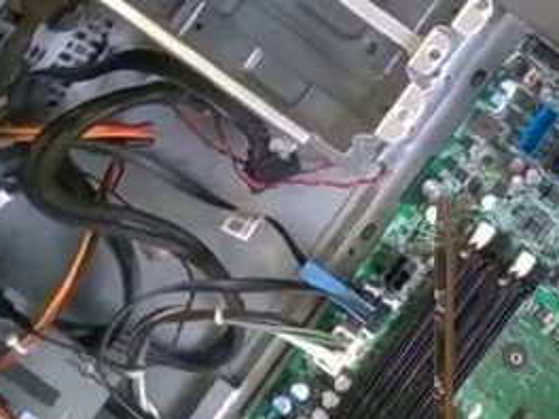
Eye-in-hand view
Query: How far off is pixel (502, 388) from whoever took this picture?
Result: about 35.6 centimetres
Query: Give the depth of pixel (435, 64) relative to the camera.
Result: about 22.0 centimetres
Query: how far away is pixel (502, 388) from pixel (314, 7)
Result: about 19.0 centimetres
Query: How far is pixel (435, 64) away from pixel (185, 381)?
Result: about 22.1 centimetres
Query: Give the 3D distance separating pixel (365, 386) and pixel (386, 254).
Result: about 5.7 centimetres
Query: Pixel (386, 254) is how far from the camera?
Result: about 36.0 centimetres
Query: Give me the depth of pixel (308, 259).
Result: about 37.1 centimetres
